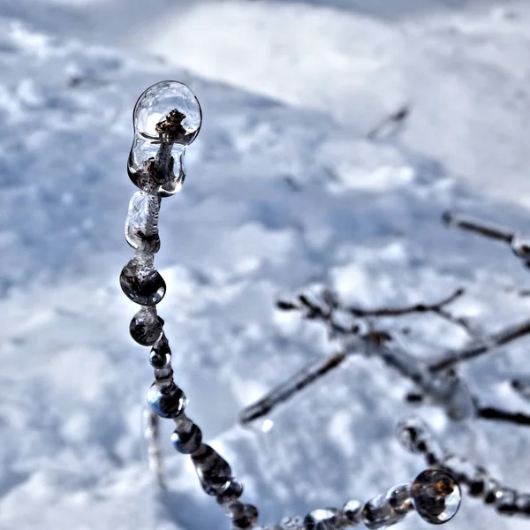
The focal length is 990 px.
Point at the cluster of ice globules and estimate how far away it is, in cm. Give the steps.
Position in the image: (147, 286)
Edges: (147, 88), (232, 526)
Span in the image = sqrt((232 - 147)^2 + (526 - 88)^2) = 446 px
Physical span ≈ 6.7 cm
Distance = focal length * physical span / span in the image = 990 * 6.7 / 446 = 14.9 cm
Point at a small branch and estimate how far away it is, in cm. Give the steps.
Position in the image: (407, 307)
Edges: (346, 310), (463, 293)
Span in the image = sqrt((463 - 346)^2 + (310 - 293)^2) = 118 px
Physical span ≈ 3.2 cm
Distance = focal length * physical span / span in the image = 990 * 3.2 / 118 = 26.8 cm
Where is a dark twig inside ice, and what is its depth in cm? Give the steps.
Position in the image: (477, 227)
Edges: (442, 215), (512, 238)
Span in the image = sqrt((512 - 442)^2 + (238 - 215)^2) = 74 px
Physical span ≈ 2.0 cm
Distance = focal length * physical span / span in the image = 990 * 2.0 / 74 = 26.8 cm
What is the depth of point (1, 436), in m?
0.239
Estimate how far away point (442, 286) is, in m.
0.331
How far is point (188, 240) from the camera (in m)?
0.344
